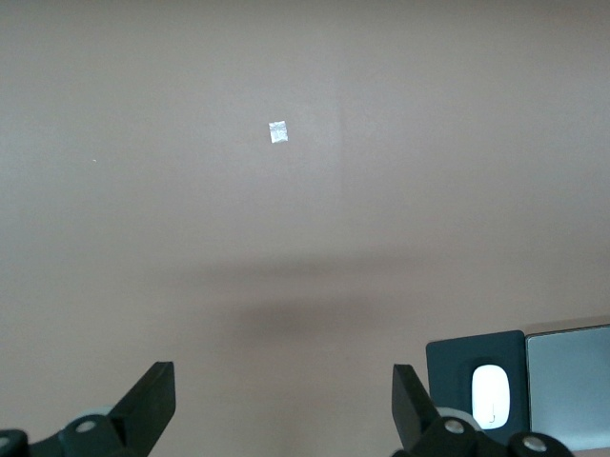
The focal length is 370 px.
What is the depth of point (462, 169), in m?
0.56
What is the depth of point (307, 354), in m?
0.60
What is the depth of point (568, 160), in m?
0.56
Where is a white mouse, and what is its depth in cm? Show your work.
Pixel: (490, 380)
Opposite edges: (472, 397), (509, 397)
Apparent span = 509 - 472 = 37 px
True span: about 5.9 cm
Distance = focal length * true span / apparent span = 370 * 5.9 / 37 = 59.0 cm
